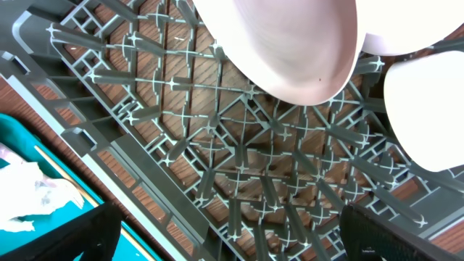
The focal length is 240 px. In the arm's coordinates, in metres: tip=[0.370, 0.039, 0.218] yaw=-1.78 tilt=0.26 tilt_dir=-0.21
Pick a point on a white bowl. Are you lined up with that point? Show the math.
White bowl: pixel (291, 50)
Spot straight below the gripper: (231, 129)
Error right in the picture ≈ 0.049 m
Error up in the picture ≈ 0.083 m
Picture right, in the arm's axes = (cos(yaw), sin(yaw)) = (cos(-1.78), sin(-1.78)) = (-0.208, -0.978)
Picture up, in the arm's axes = (-sin(yaw), cos(yaw)) = (0.978, -0.208)
Move = error right * picture right + error up * picture up = 0.049 * (-0.208, -0.978) + 0.083 * (0.978, -0.208) = (0.071, -0.065) m
Target = tip + move = (0.370, 0.039) + (0.071, -0.065) = (0.441, -0.026) m
Distance to move = sqrt(0.071^2 + (-0.065)^2) = 0.096 m
Lined up (within 0.02 m)? 0.096 >= 0.02, so no
